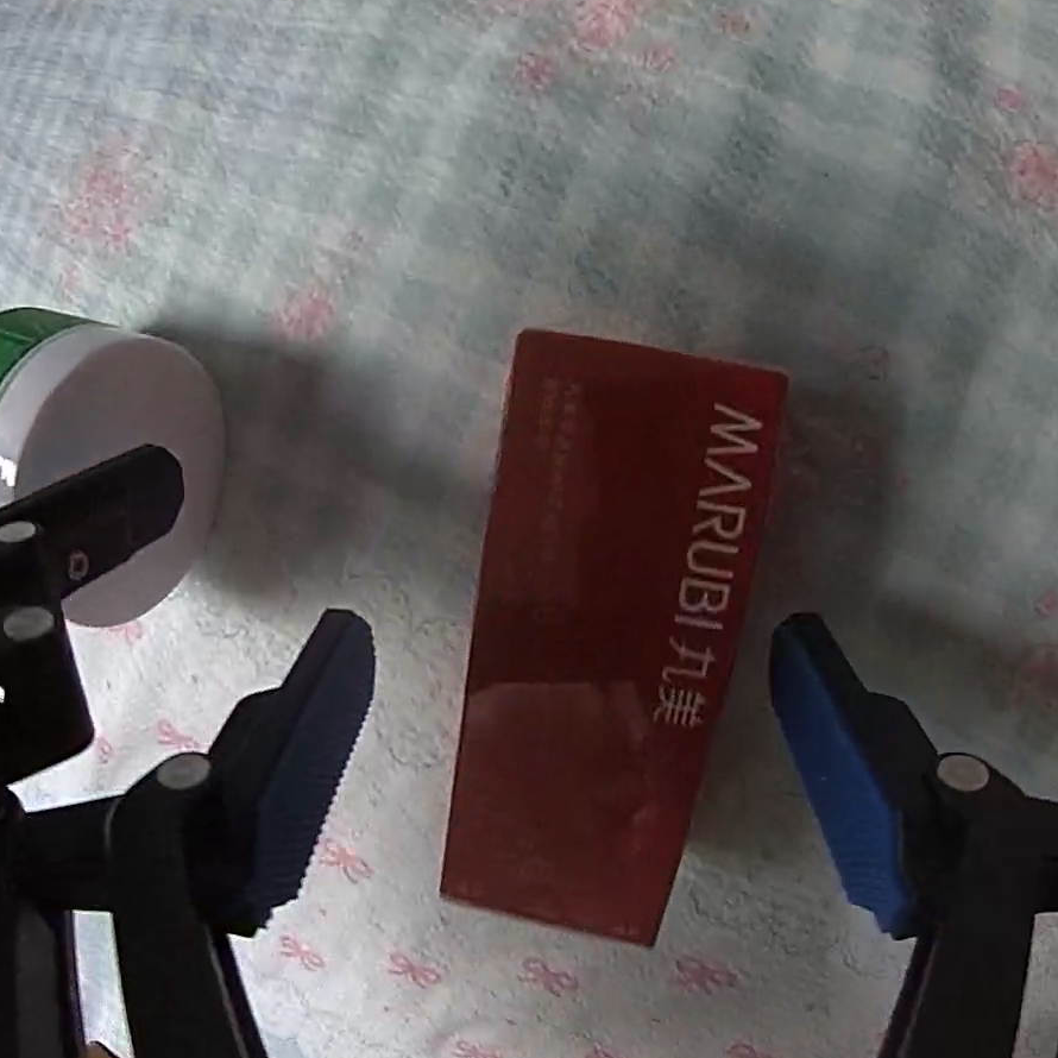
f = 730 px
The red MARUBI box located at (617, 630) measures 0.04 m across.
